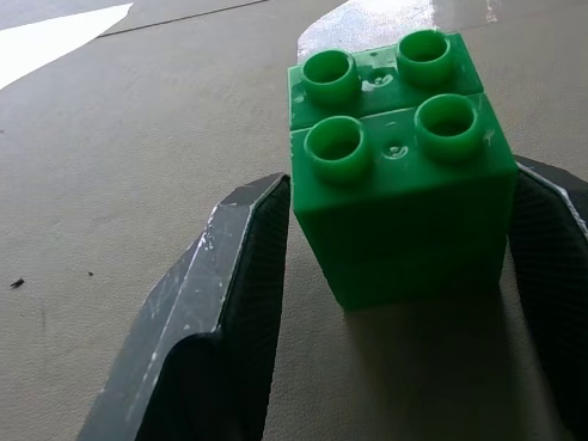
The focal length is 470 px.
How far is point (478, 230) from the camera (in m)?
0.082
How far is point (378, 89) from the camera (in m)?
0.089
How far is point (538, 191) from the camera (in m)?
0.086
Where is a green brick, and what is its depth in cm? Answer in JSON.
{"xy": [360, 85], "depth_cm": 9.1}
